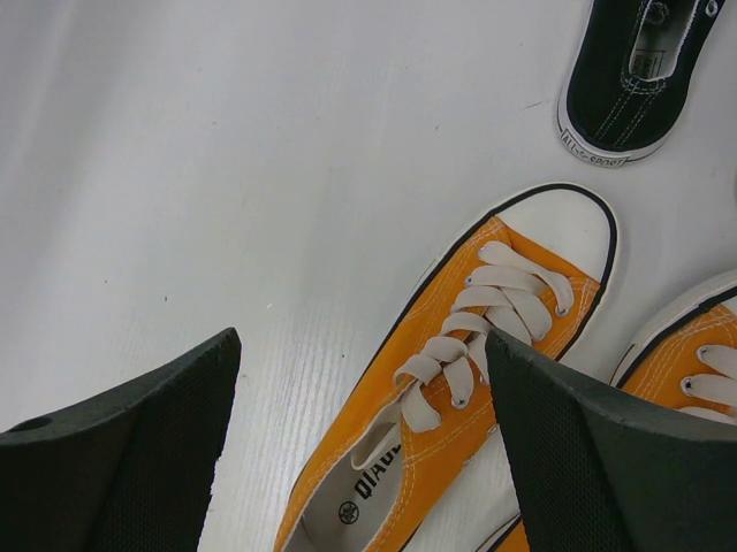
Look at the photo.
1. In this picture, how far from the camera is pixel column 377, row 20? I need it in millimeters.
Roughly 330 millimeters from the viewpoint.
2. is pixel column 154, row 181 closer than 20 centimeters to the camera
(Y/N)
N
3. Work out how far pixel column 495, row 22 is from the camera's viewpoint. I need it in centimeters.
30.9 centimeters or so.
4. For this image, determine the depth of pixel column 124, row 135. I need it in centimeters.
I'd estimate 35.8 centimeters.
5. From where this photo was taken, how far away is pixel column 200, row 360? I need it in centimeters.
About 11.6 centimeters.
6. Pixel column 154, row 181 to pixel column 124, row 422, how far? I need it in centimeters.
About 30.4 centimeters, straight-line.
